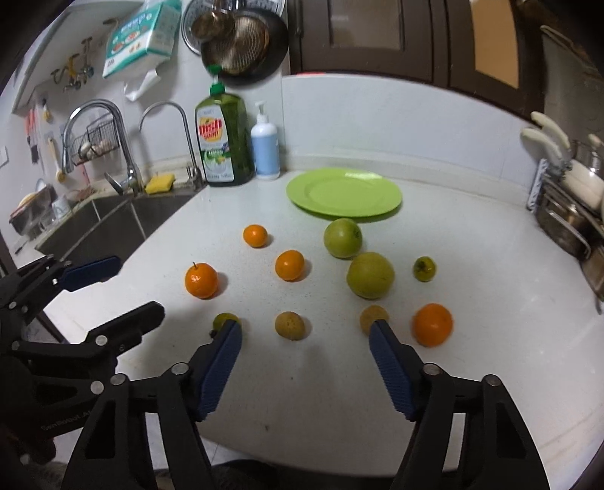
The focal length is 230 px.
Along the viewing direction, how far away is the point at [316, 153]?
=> 54.0 centimeters
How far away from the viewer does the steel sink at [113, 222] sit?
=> 54.2 centimeters
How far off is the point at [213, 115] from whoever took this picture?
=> 39.2 centimeters
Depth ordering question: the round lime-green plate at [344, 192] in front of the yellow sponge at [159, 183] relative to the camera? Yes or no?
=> yes
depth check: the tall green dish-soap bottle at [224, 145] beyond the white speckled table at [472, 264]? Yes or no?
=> yes
